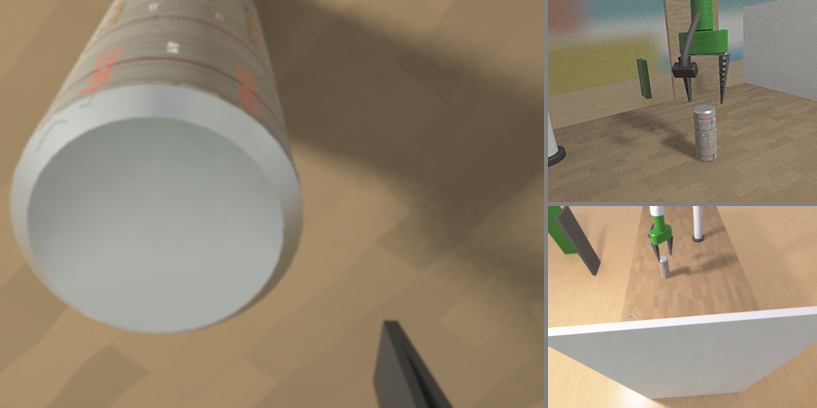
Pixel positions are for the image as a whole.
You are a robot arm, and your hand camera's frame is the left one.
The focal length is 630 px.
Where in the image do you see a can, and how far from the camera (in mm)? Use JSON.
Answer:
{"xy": [164, 161], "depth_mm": 103}

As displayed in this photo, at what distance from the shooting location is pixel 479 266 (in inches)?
11.43

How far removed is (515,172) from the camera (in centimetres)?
26.7

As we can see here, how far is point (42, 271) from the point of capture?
11.2 centimetres

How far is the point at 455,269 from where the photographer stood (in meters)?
0.290

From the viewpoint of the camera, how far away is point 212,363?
309 mm

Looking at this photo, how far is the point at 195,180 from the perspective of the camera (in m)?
0.105
